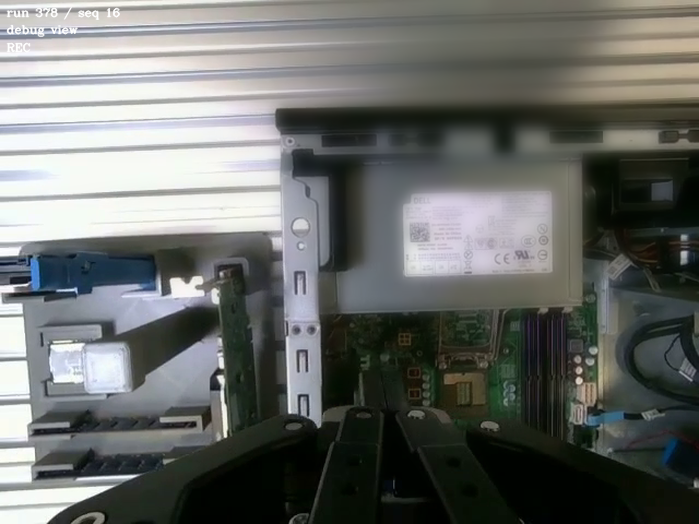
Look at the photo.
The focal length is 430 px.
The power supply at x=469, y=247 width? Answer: roughly 7.6 cm
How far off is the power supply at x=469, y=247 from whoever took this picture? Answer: roughly 22.4 cm
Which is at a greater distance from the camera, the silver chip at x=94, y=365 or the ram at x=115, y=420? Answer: the ram
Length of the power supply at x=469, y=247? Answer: roughly 12.2 cm
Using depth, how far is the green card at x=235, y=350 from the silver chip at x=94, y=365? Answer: roughly 10.0 cm
